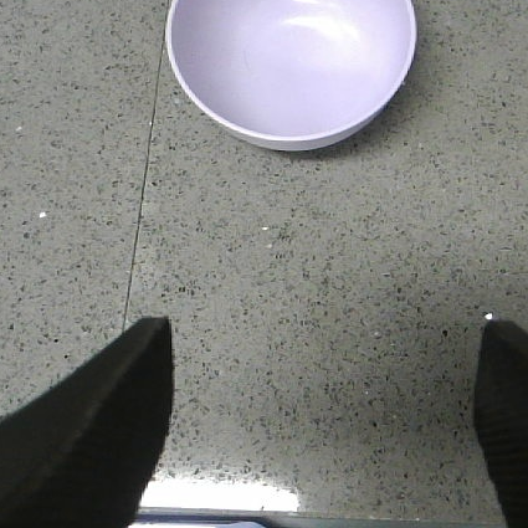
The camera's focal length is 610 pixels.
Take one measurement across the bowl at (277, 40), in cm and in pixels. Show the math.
True size ≈ 13.2 cm
Edge pixels: (167, 40), (415, 40)
Apparent size = 415 − 167 = 248 px
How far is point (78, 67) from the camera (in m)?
0.387
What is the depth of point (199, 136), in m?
0.371
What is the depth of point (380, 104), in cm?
31.5
